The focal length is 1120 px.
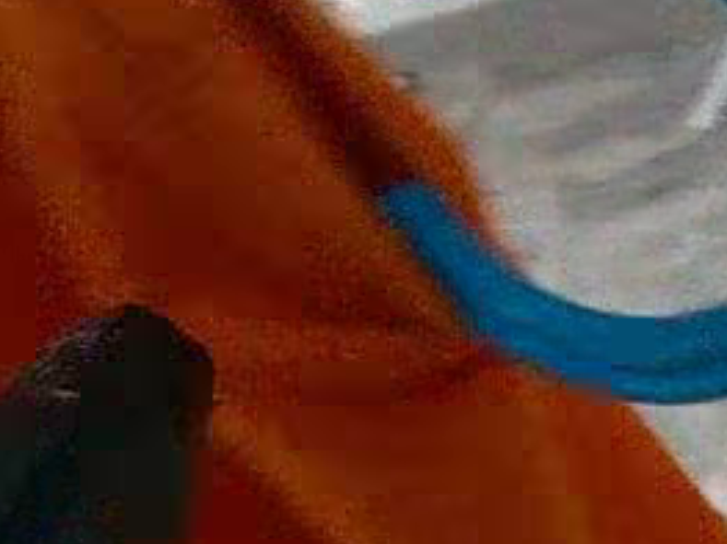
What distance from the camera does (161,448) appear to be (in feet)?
0.287

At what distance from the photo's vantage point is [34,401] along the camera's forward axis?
0.078 m

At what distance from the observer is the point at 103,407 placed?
0.259ft

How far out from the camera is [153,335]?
0.093 meters

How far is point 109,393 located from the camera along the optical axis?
80mm

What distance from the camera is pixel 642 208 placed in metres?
1.056

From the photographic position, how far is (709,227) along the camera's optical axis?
1012 mm

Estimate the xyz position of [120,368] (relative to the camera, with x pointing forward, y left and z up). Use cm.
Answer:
(8.5, 1.8, -0.7)

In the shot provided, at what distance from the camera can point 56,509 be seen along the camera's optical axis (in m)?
0.069

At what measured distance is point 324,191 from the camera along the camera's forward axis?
10.6cm
